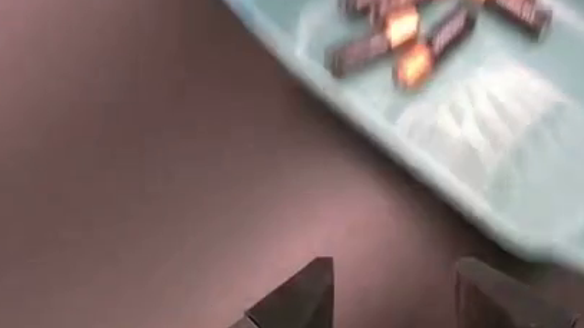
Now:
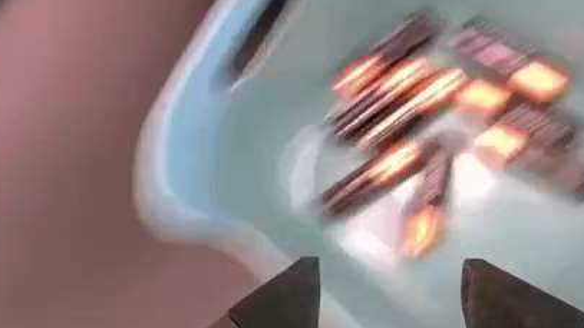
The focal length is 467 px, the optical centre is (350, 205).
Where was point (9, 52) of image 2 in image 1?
out of view
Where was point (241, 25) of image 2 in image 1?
out of view
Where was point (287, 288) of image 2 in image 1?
on the gripper
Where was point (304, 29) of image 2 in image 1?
out of view
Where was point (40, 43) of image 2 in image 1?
out of view
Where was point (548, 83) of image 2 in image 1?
out of view
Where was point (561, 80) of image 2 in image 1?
out of view
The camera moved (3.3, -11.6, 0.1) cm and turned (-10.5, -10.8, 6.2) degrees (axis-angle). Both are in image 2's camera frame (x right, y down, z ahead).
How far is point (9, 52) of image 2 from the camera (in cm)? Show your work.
In image 1: out of view, so can't triangulate
Estimated depth ~ 28.2 cm
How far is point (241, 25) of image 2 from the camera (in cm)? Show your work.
In image 1: out of view, so can't triangulate
Estimated depth ~ 16.2 cm
